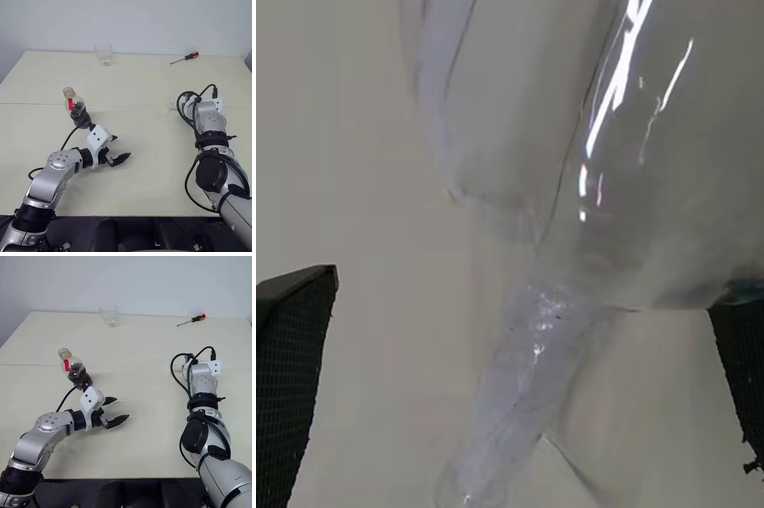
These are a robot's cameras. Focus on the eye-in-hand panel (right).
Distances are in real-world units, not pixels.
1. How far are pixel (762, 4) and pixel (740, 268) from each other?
approximately 0.049 m
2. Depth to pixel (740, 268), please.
approximately 0.091 m
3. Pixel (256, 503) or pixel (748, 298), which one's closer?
pixel (256, 503)
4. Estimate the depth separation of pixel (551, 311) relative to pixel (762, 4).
approximately 0.030 m
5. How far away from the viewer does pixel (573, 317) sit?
approximately 0.124 m
